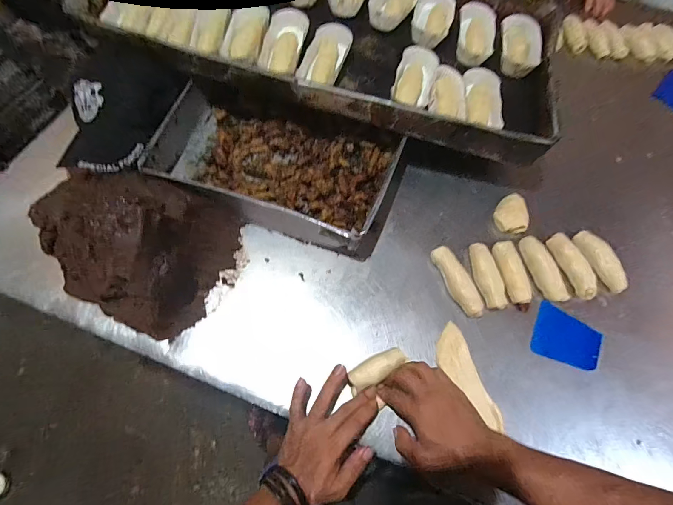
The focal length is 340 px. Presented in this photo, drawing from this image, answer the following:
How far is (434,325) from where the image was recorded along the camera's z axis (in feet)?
1.58

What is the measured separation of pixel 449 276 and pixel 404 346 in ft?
0.41

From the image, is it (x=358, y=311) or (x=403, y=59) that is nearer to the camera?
(x=358, y=311)

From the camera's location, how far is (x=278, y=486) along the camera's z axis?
374mm

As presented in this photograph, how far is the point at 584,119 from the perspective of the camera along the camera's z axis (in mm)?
692

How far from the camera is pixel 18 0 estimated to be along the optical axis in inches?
69.69

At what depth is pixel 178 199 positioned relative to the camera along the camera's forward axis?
471 mm

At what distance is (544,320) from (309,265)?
1.166ft

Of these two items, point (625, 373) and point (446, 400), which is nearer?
point (446, 400)

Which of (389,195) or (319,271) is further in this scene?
(389,195)

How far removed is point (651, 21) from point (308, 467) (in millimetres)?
1243

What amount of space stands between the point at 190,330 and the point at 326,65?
0.47 metres

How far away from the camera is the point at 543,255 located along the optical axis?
512mm

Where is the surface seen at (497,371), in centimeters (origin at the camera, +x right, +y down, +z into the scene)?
(22.0, 16.3, 46.2)

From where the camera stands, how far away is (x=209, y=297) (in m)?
0.49

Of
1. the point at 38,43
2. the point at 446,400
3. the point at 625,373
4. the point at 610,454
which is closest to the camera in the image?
the point at 446,400

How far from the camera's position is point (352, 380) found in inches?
16.85

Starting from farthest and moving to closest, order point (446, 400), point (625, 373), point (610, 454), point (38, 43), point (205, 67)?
1. point (38, 43)
2. point (205, 67)
3. point (625, 373)
4. point (610, 454)
5. point (446, 400)

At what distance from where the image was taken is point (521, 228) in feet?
1.76

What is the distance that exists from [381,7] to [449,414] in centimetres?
69.3

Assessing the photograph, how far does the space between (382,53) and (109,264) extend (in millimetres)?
577

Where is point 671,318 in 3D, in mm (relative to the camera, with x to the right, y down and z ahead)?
(500, 99, 504)

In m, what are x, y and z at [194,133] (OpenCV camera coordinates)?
(-0.256, -0.214, 0.608)
